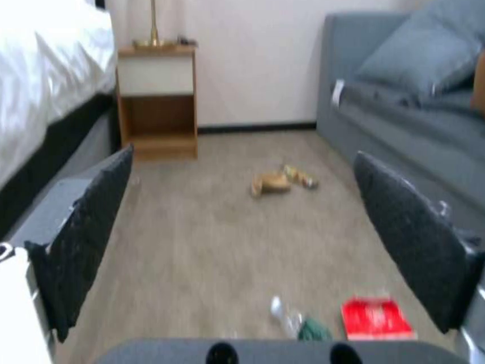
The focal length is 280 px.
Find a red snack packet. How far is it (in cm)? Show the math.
Position in the image: (371, 319)
Endpoints: (343, 318), (405, 318)
Span in the image = 405 - 343 = 62 px
Real span ≈ 15.4 cm
Depth = focal length * real span / span in the image = 280 * 15.4 / 62 = 69.5 cm
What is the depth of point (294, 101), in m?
1.883
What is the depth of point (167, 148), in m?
1.513
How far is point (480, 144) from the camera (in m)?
0.771
